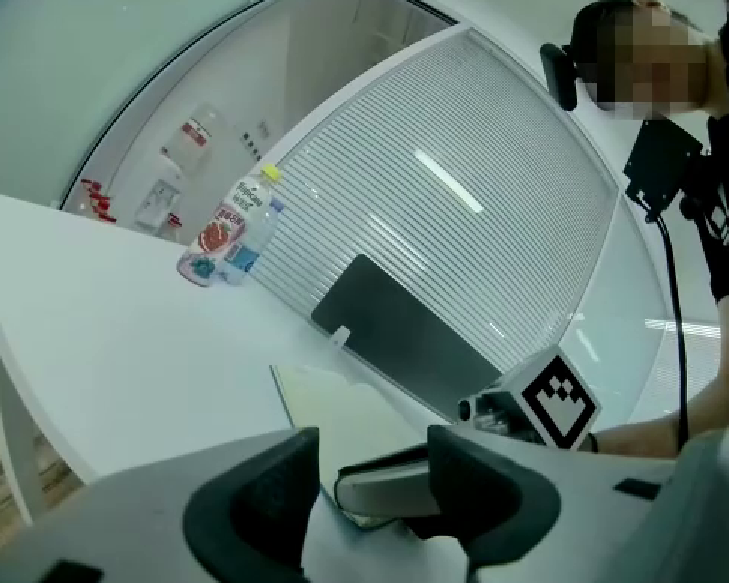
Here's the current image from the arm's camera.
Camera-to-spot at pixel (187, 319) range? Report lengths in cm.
roughly 21.5 cm
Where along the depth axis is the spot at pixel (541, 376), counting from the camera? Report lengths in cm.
roughly 11.4 cm
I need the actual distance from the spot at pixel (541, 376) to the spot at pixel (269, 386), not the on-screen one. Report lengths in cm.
roughly 24.5 cm
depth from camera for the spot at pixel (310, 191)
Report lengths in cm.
roughly 66.1 cm
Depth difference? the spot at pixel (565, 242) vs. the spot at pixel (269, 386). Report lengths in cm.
roughly 54.8 cm
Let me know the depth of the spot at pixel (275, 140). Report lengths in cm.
roughly 218.0 cm
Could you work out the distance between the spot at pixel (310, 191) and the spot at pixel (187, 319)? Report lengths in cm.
roughly 55.6 cm
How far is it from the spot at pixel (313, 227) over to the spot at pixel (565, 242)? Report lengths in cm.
roughly 101.3 cm
